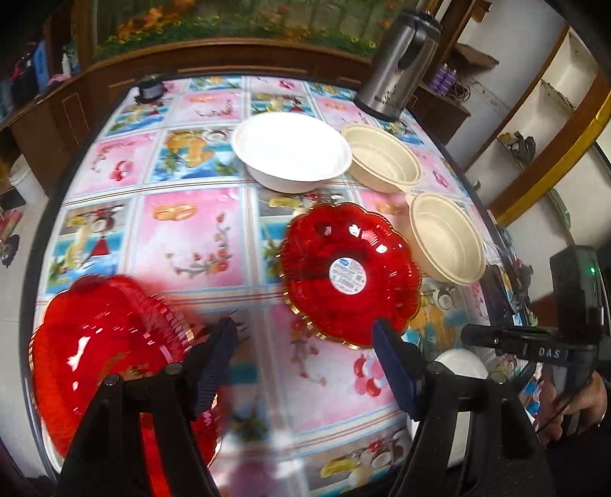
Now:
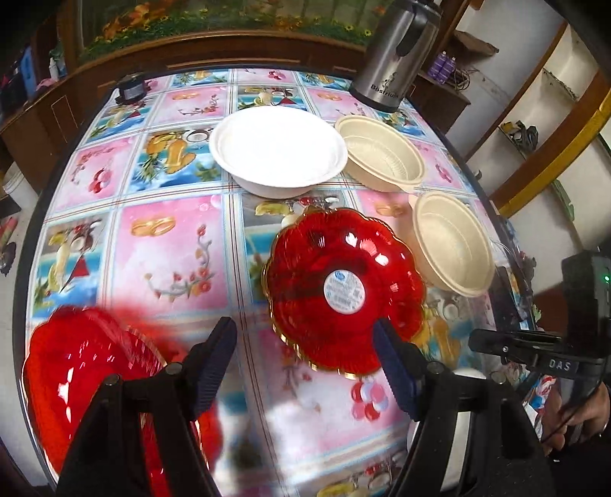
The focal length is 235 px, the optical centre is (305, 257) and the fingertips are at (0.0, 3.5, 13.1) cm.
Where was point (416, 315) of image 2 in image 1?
[412, 298]
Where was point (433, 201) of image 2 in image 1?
[428, 201]
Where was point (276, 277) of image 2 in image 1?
[288, 261]
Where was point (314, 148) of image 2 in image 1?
[321, 151]
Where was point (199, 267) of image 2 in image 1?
[217, 249]
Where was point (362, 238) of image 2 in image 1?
[364, 230]
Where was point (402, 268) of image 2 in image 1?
[400, 258]
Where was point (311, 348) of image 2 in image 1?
[319, 323]
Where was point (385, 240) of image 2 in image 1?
[384, 232]
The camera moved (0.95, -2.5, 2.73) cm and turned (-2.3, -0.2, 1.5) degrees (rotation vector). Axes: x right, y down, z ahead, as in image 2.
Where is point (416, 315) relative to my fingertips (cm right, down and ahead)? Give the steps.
Match in image 1: (412, 298)
Lens distortion: too large to triangulate
Estimated depth ≈ 21.0 cm
Right of the camera ≈ 11.1 cm
Down from the camera ≈ 5.7 cm
Offset = (right, down, depth) - fingertips = (11.1, 5.7, 21.0) - (0.0, 3.5, 13.1) = (11.1, 2.2, 7.9) cm
Between the fingers? no
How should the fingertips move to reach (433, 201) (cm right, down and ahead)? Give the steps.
Match in image 1: (428, 201)
Lens distortion: too large to triangulate
Estimated depth ≈ 27.5 cm
Right of the camera ≈ 17.2 cm
Down from the camera ≈ -7.6 cm
Offset = (right, down, depth) - fingertips = (17.2, -7.6, 27.5) - (0.0, 3.5, 13.1) = (17.2, -11.1, 14.4) cm
Between the fingers? no
